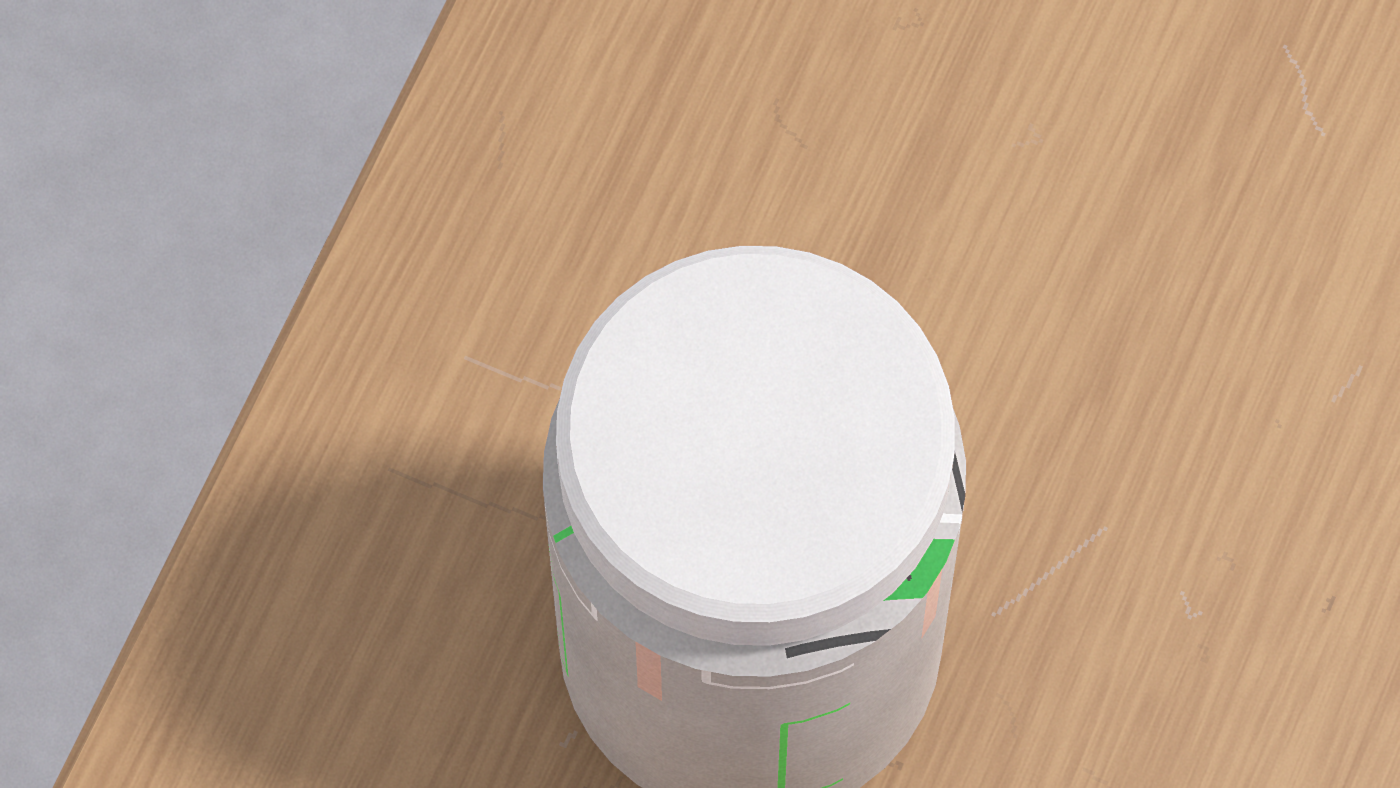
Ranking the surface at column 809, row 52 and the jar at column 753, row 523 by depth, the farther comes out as the surface at column 809, row 52.
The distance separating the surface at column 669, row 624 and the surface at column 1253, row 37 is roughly 18.6 cm.
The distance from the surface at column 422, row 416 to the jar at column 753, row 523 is 12.8 cm.
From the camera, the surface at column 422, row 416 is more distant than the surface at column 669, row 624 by 10.9 cm.
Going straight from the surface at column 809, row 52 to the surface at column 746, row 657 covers 15.7 cm.
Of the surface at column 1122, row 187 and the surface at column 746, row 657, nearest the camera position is the surface at column 746, row 657.
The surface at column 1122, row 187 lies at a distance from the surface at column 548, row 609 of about 11.8 cm.
